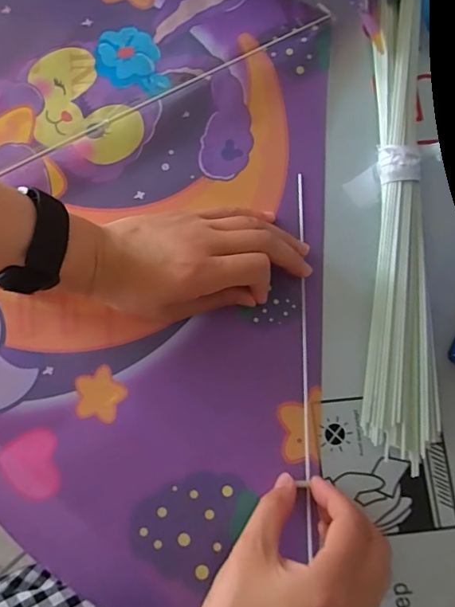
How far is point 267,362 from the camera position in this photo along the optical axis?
1.115 feet

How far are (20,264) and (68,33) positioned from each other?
0.234 metres

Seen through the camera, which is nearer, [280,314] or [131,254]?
[131,254]

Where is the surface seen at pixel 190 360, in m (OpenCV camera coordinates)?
(-0.027, 0.041, 0.336)

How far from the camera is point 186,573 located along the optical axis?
1.027 feet

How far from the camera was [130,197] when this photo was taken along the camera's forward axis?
1.166 feet

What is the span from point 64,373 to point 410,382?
243mm

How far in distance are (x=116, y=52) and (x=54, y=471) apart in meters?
0.329

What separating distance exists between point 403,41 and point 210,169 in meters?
0.183

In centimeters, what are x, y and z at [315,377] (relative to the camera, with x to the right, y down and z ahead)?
(6.4, 5.4, 34.1)

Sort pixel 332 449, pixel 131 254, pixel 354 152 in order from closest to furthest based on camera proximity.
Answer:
pixel 131 254
pixel 332 449
pixel 354 152

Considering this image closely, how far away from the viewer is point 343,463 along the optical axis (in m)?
0.331

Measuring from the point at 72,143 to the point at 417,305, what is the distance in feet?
0.943

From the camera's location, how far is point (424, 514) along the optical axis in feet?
1.080

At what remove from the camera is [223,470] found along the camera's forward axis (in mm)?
325

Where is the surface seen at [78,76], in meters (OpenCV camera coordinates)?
(-0.121, -0.185, 0.367)

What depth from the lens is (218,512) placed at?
321 mm

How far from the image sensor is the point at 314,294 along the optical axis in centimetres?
35.3

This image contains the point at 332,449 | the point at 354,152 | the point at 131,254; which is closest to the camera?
the point at 131,254

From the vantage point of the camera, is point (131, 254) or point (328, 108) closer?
point (131, 254)

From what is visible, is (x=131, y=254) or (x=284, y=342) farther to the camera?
(x=284, y=342)

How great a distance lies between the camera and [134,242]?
307 mm

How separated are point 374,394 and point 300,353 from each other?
58 millimetres
